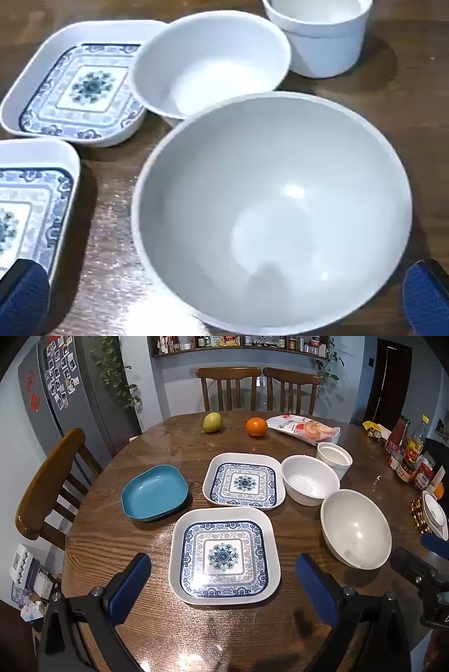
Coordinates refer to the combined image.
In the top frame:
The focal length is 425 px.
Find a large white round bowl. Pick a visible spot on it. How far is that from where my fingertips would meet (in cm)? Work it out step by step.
Where the fingertips would meet: pixel (230, 257), depth: about 12.9 cm
Large white round bowl: pixel (271, 213), depth: about 25.8 cm
Forward = object depth - fingertip depth = 25.8 - 12.9 = 12.9 cm
Right of the fingertips: about 2.6 cm
Down from the fingertips: about 0.8 cm
Total distance = sqrt(forward^2 + right^2 + down^2) = sqrt(12.9^2 + 2.6^2 + 0.8^2) = 13.2 cm
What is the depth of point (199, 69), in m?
0.347
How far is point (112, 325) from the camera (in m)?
0.231
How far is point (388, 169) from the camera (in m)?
0.212
